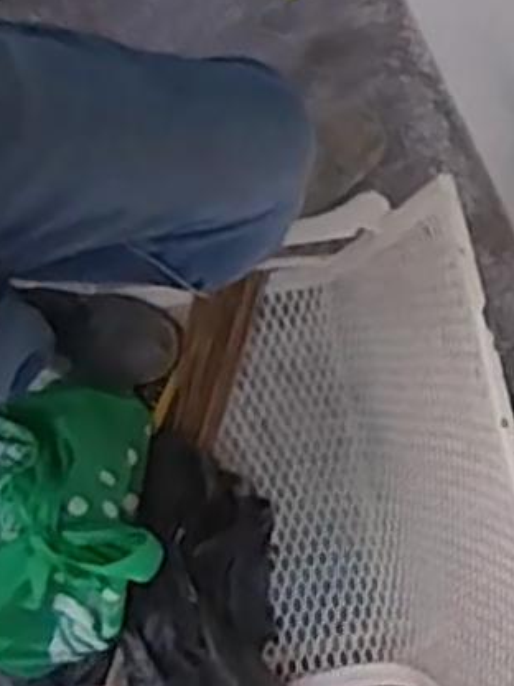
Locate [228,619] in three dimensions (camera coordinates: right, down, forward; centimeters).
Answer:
(-2.9, 29.3, 132.2)

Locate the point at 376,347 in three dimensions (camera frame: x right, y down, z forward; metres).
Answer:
(0.128, 0.004, 1.262)

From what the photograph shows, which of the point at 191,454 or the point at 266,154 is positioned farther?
the point at 191,454

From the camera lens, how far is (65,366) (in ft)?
4.370

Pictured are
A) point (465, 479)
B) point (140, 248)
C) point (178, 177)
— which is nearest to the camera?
point (178, 177)

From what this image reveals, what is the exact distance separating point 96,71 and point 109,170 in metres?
0.056

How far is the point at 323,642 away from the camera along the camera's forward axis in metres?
1.371

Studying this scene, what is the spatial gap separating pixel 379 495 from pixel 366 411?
92mm

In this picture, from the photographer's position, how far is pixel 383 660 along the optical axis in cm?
134.6

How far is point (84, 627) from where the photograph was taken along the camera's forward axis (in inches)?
50.81

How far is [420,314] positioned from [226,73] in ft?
1.805

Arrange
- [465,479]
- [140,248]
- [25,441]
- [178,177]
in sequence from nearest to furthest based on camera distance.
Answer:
1. [178,177]
2. [140,248]
3. [465,479]
4. [25,441]

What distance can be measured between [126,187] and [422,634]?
0.764 metres

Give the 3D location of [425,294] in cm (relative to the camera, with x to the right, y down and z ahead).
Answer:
(17.1, -4.9, 119.0)

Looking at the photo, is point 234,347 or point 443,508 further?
point 234,347

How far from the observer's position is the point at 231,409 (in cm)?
141.2

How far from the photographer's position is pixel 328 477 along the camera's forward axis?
53.22 inches

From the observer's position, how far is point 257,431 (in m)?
1.399

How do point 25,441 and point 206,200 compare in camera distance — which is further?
point 25,441

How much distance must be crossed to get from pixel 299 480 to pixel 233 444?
0.298 ft

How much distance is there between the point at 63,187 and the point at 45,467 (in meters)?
0.575

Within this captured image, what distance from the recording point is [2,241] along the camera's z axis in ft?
2.333

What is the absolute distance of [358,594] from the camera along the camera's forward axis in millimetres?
1350
